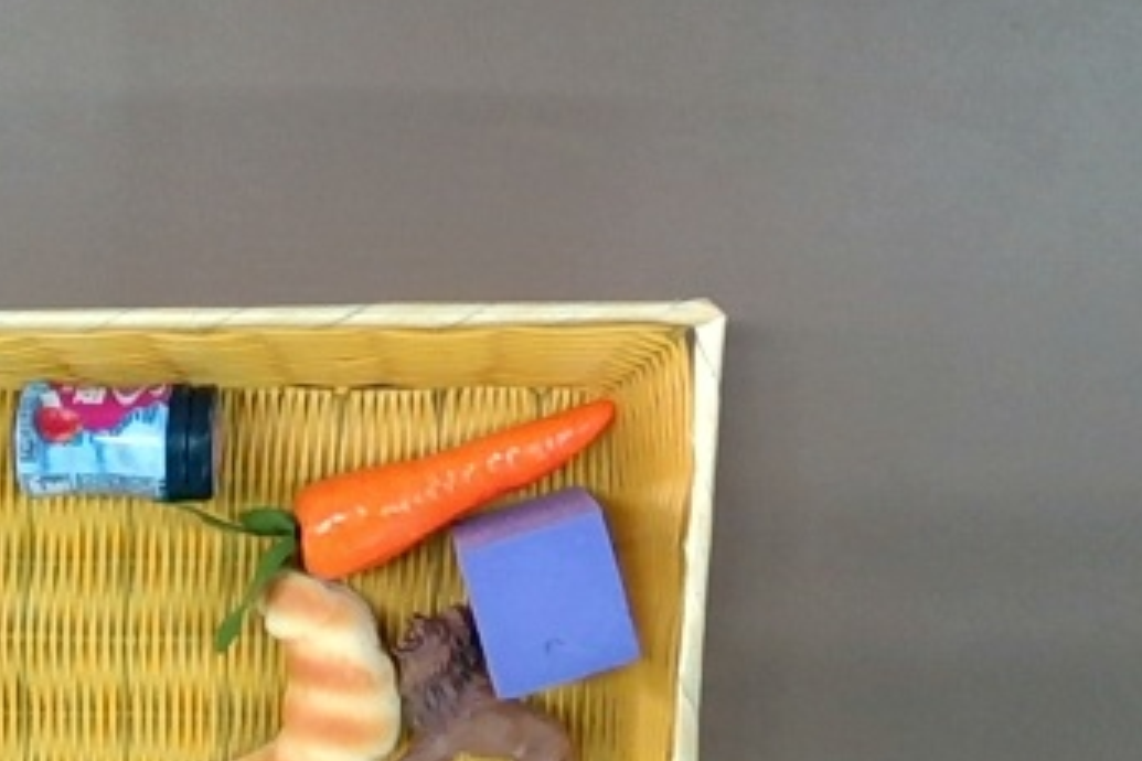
Sliding the purple block at pixel (537, 560) straight sideways in the image until it meets the carrot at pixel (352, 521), which direction would it travel: left or right?
Answer:
left
If the image is turned a quarter turn counterclockwise, does the carrot end up higher or lower than the purple block at pixel (537, 560)?
Answer:
lower
